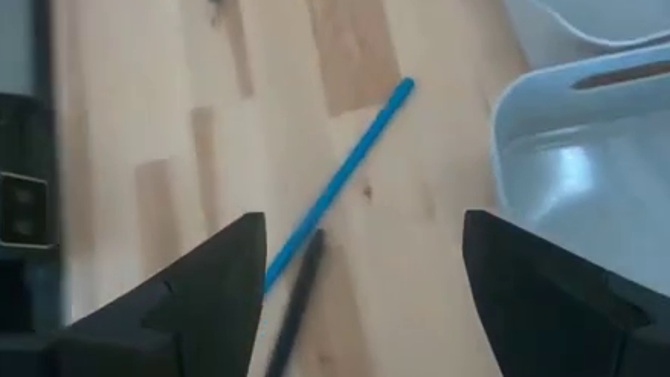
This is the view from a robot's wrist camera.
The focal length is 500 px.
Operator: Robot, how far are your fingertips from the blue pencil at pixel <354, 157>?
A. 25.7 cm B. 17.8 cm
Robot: B
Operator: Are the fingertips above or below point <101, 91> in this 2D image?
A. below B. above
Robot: A
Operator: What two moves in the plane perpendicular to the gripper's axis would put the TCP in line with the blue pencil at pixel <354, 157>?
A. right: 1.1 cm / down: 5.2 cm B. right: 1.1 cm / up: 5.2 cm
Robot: A
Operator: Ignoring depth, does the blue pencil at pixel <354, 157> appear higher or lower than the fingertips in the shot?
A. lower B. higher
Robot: B
